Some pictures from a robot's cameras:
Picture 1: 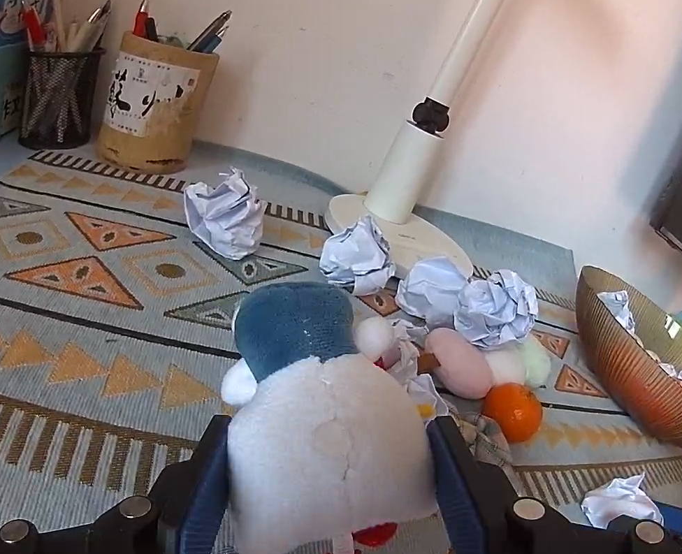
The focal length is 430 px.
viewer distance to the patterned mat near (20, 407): 134 millimetres
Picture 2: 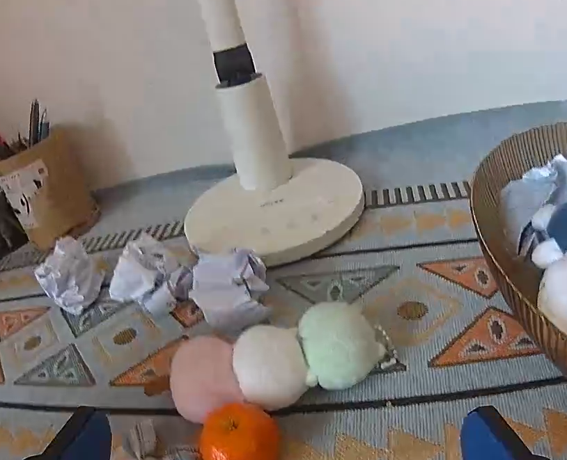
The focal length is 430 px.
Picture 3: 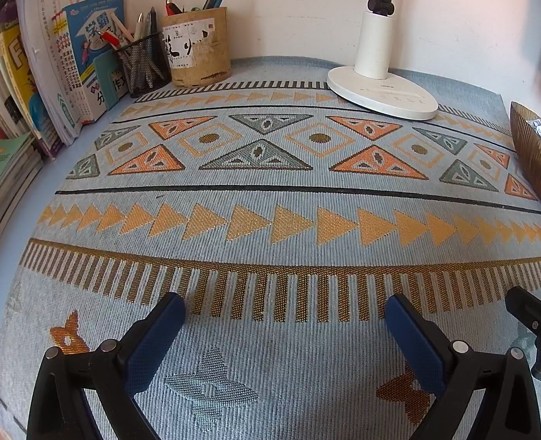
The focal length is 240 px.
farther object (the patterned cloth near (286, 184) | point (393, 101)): point (393, 101)
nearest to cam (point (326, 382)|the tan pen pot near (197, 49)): point (326, 382)
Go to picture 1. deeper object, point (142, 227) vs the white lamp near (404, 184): the white lamp near (404, 184)
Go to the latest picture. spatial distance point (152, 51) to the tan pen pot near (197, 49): 103 millimetres
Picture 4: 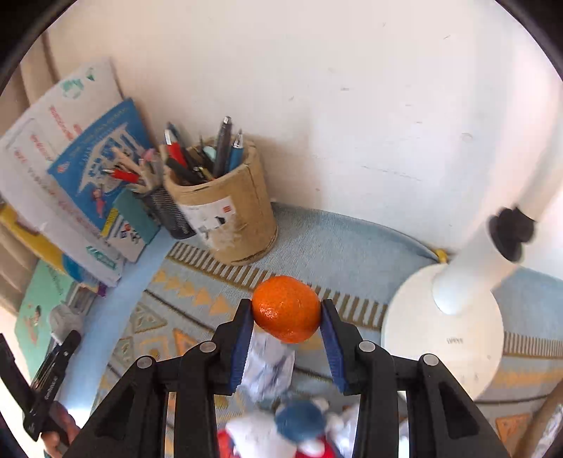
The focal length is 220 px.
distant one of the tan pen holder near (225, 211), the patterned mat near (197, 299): the patterned mat
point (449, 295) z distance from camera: 140 millimetres
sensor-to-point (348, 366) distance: 69 millimetres
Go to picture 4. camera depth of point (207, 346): 75 millimetres
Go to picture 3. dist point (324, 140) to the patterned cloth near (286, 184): 67 millimetres
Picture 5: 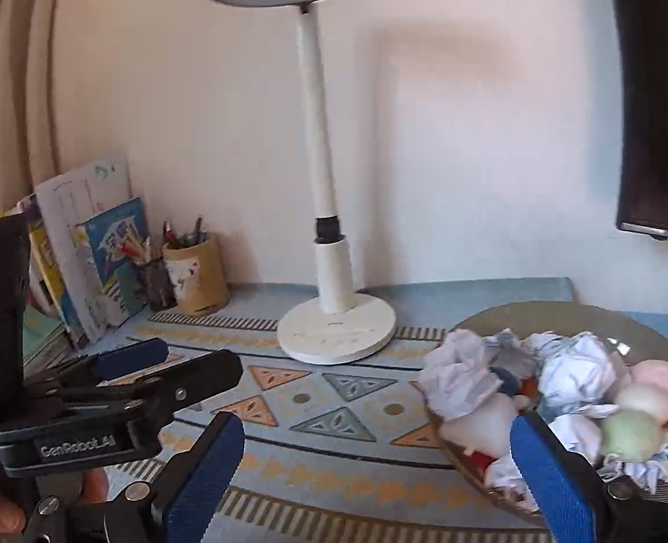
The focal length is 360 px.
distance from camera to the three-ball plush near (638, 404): 166 millimetres
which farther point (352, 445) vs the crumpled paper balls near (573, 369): point (352, 445)
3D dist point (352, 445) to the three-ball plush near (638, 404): 243 millimetres
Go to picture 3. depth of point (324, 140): 196 millimetres
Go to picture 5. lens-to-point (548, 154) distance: 388 millimetres
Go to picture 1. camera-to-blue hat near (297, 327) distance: 118 millimetres
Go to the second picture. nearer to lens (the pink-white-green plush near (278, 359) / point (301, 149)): the pink-white-green plush near (278, 359)
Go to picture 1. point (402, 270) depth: 356 millimetres
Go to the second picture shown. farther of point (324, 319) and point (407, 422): point (324, 319)
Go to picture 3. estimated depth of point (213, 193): 161 millimetres
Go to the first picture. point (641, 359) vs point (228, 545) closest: point (228, 545)
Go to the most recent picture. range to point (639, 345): 256 millimetres
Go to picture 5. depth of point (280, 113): 487 millimetres
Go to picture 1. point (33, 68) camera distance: 293 millimetres
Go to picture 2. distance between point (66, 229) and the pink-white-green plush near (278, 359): 335 millimetres
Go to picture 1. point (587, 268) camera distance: 421 millimetres
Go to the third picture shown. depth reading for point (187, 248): 134 millimetres
